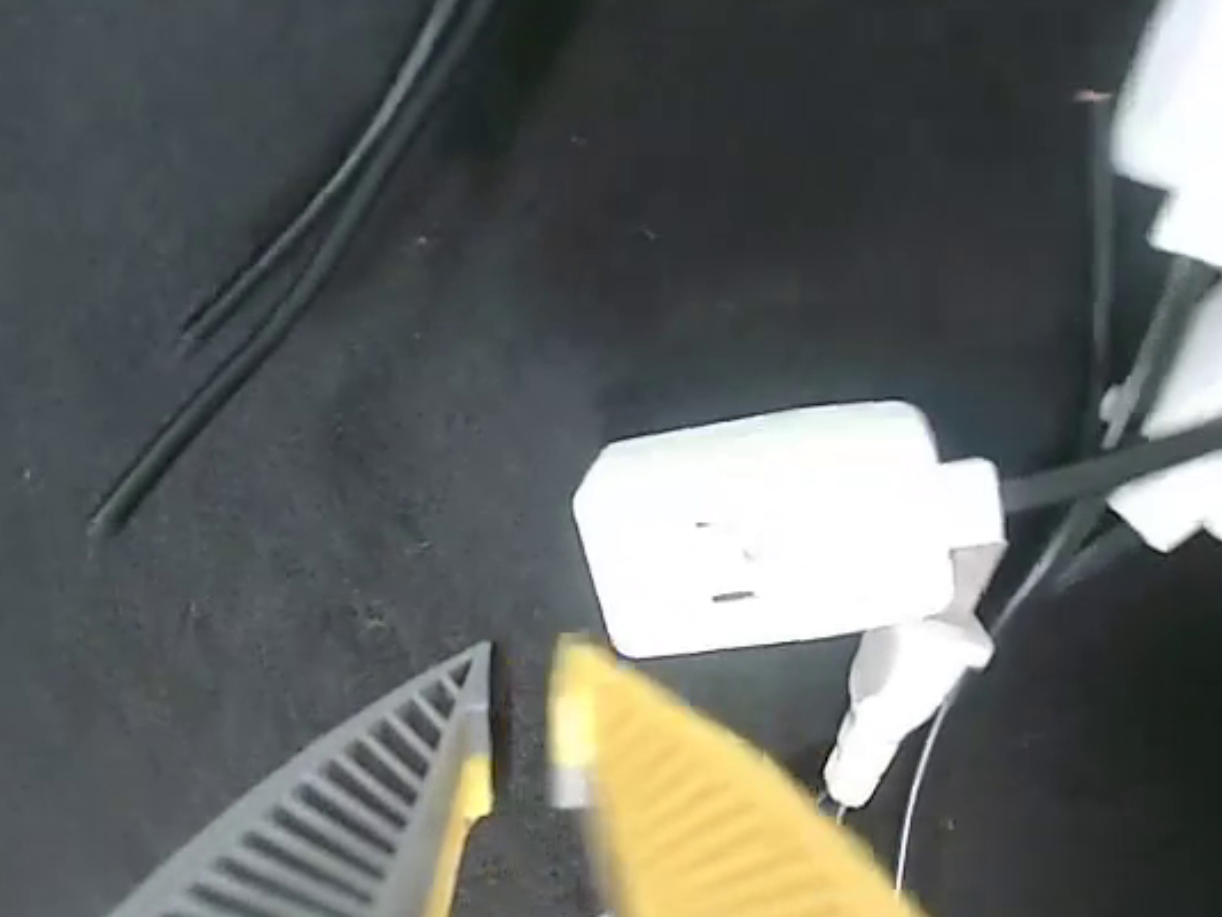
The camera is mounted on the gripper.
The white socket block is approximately 3cm in width.
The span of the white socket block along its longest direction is 6cm.
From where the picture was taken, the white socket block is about 14cm away.
